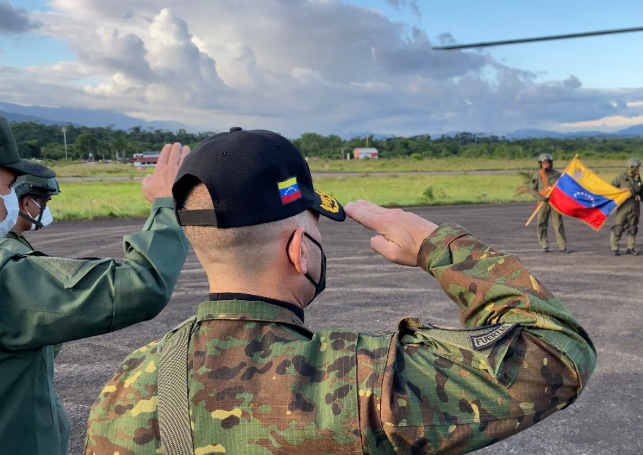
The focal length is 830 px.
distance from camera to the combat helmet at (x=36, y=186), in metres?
about 4.29m
